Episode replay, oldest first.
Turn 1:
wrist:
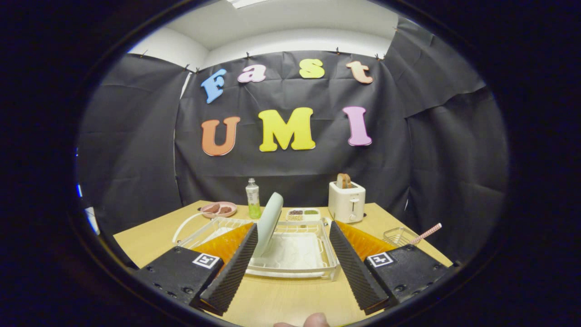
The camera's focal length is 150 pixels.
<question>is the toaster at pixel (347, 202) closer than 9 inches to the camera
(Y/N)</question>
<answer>N</answer>
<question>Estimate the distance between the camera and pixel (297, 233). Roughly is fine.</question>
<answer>The range from the camera to pixel (297, 233) is 18 inches.</answer>
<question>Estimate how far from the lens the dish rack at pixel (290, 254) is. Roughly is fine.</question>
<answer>The camera is separated from the dish rack at pixel (290, 254) by 13 inches.</answer>
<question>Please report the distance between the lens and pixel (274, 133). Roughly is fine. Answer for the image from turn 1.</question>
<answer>From where the picture was taken, pixel (274, 133) is about 35 inches away.</answer>
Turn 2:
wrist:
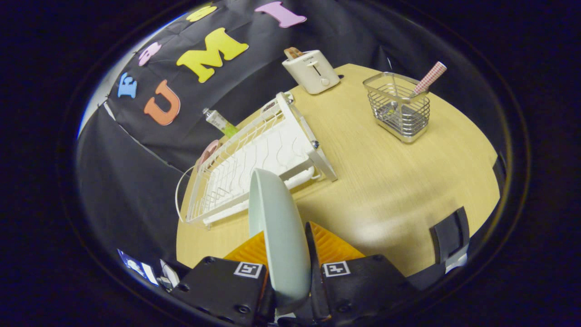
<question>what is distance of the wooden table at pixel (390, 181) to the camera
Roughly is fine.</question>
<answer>Measured from the camera, the wooden table at pixel (390, 181) is 7 inches away.</answer>
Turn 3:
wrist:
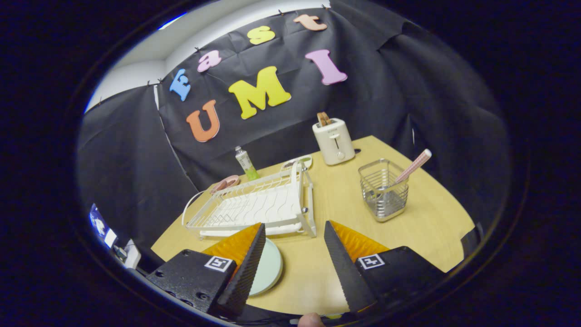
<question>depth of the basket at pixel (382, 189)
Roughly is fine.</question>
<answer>In camera coordinates, the basket at pixel (382, 189) has a depth of 8 inches.</answer>
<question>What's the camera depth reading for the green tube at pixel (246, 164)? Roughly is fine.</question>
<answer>Relative to the camera, the green tube at pixel (246, 164) sits at a depth of 27 inches.</answer>
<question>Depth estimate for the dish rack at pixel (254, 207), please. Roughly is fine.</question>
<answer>From the lens, the dish rack at pixel (254, 207) is about 18 inches away.</answer>
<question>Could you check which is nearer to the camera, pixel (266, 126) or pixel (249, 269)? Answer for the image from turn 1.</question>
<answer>Of pixel (266, 126) and pixel (249, 269), the lower depth value goes to pixel (249, 269).</answer>
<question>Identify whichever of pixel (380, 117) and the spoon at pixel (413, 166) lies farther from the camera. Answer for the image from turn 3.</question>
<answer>Between pixel (380, 117) and the spoon at pixel (413, 166), the more distant from the lens is pixel (380, 117).</answer>
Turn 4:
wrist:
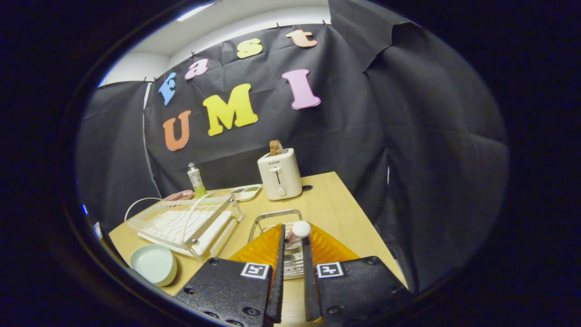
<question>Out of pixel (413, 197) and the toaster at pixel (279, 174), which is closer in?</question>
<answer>Of the toaster at pixel (279, 174) and pixel (413, 197), the one nearer the lens is the toaster at pixel (279, 174).</answer>
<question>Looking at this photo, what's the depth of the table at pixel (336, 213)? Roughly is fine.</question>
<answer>The depth of the table at pixel (336, 213) is 13 inches.</answer>
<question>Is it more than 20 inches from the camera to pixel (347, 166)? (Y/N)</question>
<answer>Y</answer>
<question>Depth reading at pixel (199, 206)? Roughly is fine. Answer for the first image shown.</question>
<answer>The depth of pixel (199, 206) is 29 inches.</answer>
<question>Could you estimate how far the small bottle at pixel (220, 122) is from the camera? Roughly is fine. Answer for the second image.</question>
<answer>In camera coordinates, the small bottle at pixel (220, 122) has a depth of 21 inches.</answer>
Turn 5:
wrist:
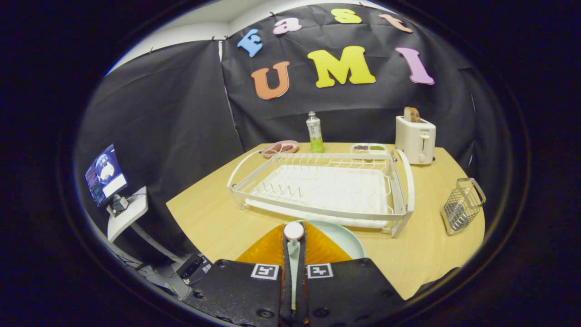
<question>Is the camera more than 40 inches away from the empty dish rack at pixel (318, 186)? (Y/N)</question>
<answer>N</answer>
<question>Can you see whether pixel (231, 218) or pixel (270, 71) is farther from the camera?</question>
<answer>As for pixel (231, 218) and pixel (270, 71), the farther away is pixel (270, 71).</answer>
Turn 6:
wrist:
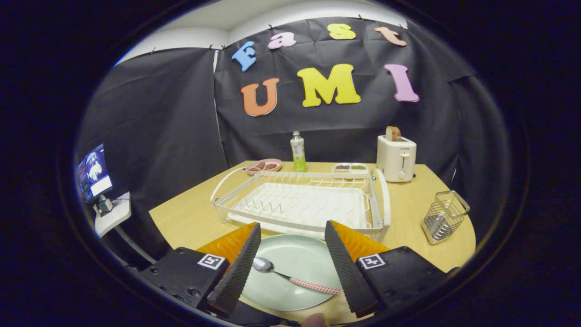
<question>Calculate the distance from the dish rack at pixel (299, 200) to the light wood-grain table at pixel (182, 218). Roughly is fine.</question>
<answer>The direct distance between the dish rack at pixel (299, 200) and the light wood-grain table at pixel (182, 218) works out to 16 inches.</answer>
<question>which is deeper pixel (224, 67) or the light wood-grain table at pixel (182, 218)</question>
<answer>Of pixel (224, 67) and the light wood-grain table at pixel (182, 218), the one farther from the camera is pixel (224, 67).</answer>
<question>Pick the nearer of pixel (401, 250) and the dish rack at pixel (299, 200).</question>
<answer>Of pixel (401, 250) and the dish rack at pixel (299, 200), nearest the camera position is pixel (401, 250).</answer>
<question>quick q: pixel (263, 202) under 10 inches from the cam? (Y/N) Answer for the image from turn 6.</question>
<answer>N</answer>
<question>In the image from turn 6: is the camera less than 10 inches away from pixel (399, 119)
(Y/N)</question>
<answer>N</answer>
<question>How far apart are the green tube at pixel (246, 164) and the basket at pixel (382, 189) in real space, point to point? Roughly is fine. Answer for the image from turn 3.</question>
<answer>As the crow flies, the green tube at pixel (246, 164) to the basket at pixel (382, 189) is 24 inches.</answer>
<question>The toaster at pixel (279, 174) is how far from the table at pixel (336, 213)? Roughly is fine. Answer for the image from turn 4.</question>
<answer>A straight line from the table at pixel (336, 213) to the toaster at pixel (279, 174) would be 9 inches long.</answer>
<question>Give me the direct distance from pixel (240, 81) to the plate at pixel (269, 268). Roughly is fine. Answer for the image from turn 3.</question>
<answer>The vector from pixel (240, 81) to the plate at pixel (269, 268) has a length of 42 inches.</answer>
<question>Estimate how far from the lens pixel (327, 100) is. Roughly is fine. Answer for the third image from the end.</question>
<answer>As far as I can tell, pixel (327, 100) is 29 inches from the camera.</answer>
